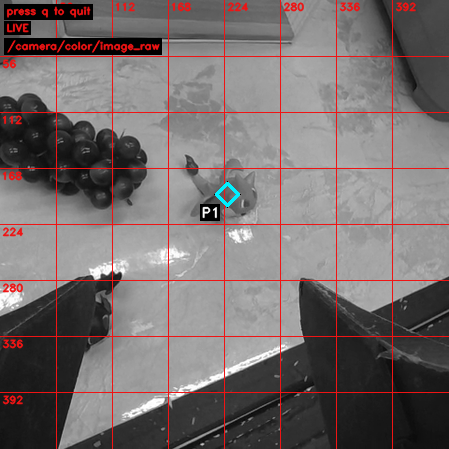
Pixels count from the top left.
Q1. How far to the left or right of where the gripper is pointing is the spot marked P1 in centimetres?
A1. right by 2.1

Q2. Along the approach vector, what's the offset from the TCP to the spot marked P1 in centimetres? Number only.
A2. 16.7

